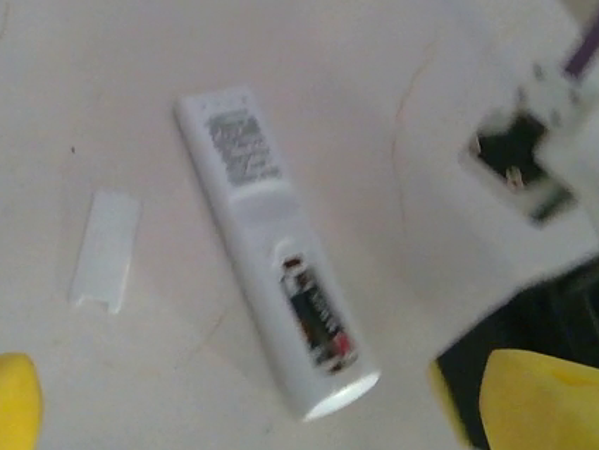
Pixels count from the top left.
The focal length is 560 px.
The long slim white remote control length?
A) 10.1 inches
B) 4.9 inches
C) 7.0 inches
C)
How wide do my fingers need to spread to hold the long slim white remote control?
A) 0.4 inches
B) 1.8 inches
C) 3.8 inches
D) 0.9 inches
B)
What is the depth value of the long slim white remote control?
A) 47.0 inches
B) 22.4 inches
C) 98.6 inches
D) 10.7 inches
D)
